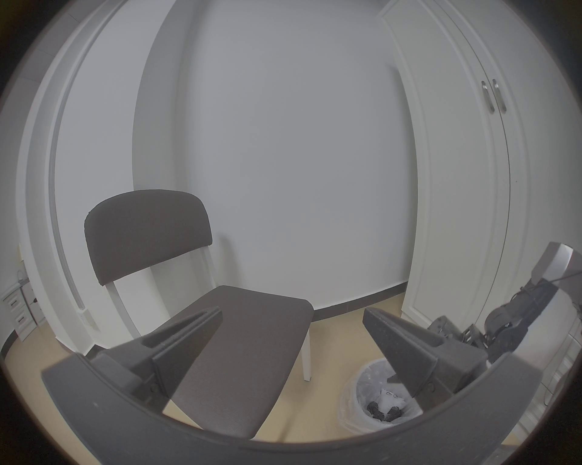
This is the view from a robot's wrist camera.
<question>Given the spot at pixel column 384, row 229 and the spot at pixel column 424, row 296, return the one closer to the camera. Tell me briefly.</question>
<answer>It looks like the spot at pixel column 424, row 296 is nearer.</answer>
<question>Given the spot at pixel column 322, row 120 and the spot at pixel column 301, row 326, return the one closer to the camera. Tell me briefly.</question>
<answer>It looks like the spot at pixel column 301, row 326 is nearer.</answer>
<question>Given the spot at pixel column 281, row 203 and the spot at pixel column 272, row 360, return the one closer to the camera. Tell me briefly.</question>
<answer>It looks like the spot at pixel column 272, row 360 is nearer.</answer>
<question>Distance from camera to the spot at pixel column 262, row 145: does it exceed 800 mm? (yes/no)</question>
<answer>No</answer>
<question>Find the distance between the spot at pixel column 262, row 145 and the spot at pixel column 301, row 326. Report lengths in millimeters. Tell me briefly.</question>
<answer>Close to 681 mm.</answer>
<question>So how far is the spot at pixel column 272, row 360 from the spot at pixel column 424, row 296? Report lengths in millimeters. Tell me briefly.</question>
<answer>Looks like 749 mm.</answer>
